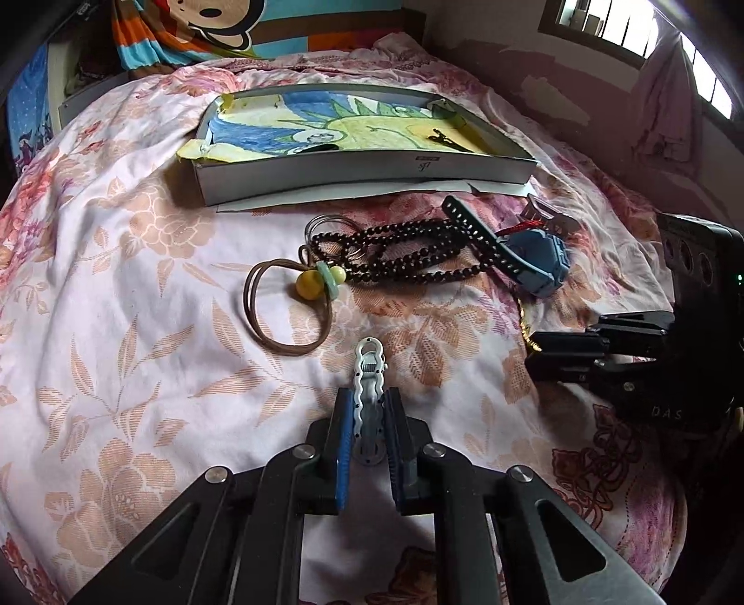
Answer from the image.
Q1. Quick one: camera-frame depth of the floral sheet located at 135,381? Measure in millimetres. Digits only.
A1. 94

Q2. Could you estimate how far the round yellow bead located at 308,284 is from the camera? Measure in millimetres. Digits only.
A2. 165

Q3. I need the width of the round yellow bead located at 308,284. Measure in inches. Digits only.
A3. 0.7

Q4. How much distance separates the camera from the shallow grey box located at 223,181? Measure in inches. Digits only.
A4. 6.6

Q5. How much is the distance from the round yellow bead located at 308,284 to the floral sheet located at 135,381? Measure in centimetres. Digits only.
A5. 10.9

